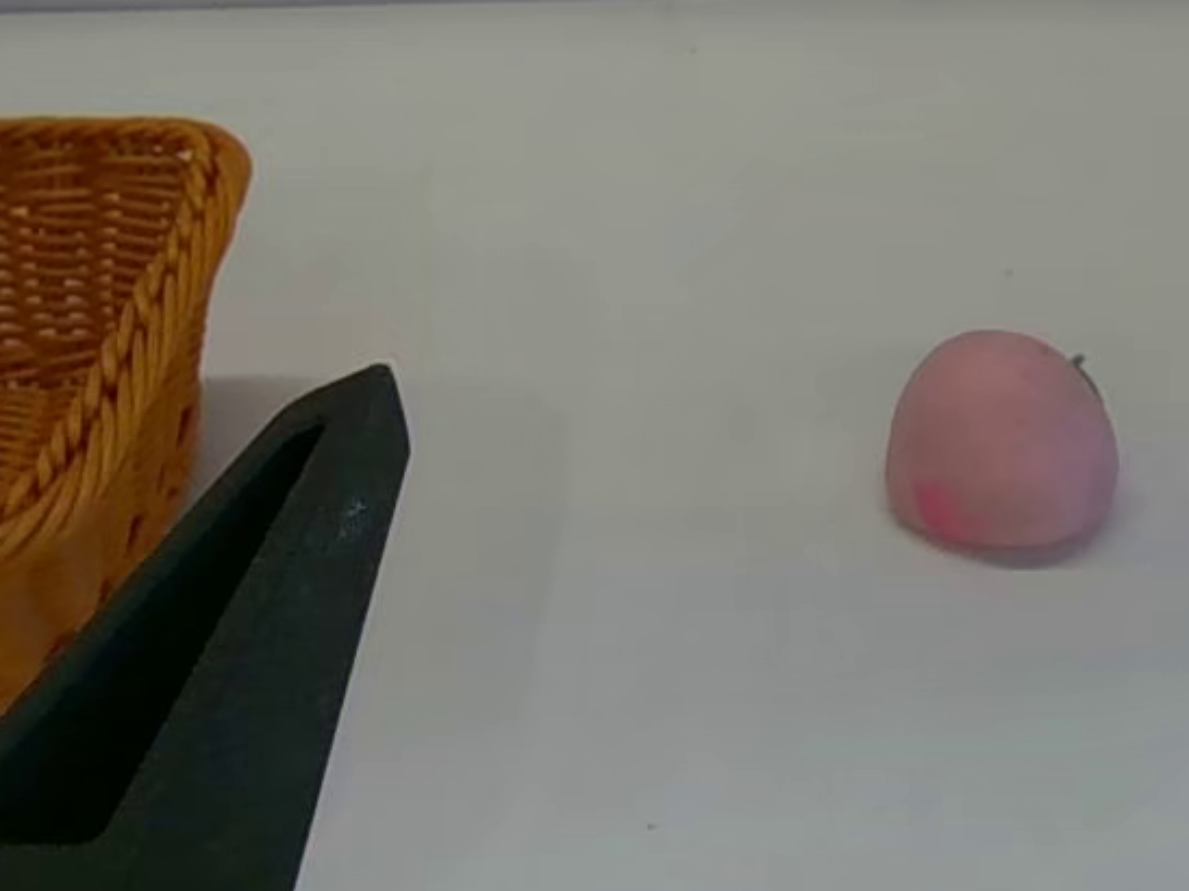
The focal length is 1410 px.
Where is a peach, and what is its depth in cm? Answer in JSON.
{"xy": [1000, 442], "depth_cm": 37.8}
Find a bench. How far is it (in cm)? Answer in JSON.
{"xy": [761, 889], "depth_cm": 32.4}
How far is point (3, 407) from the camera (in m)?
0.465
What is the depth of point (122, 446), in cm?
34.3
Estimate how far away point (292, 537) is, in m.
0.099
